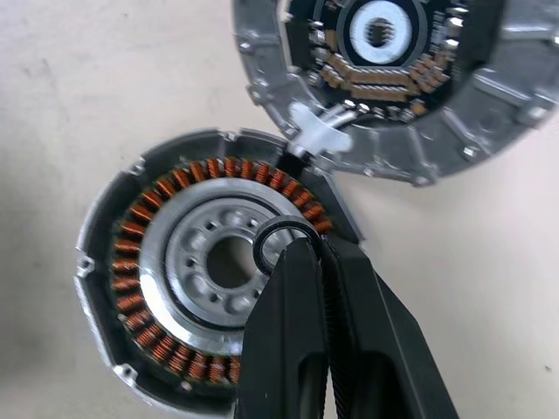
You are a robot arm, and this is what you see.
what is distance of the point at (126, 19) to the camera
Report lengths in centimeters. It's roughly 16.5 cm from the lens.
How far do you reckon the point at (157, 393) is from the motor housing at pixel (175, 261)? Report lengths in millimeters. ~38 mm
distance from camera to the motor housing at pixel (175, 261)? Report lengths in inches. Its depth is about 4.4 in.
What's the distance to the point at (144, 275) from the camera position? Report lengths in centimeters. The point at (144, 275) sits about 10.9 cm away.
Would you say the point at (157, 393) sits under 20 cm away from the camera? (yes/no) Yes.
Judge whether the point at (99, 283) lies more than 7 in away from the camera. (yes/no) No.
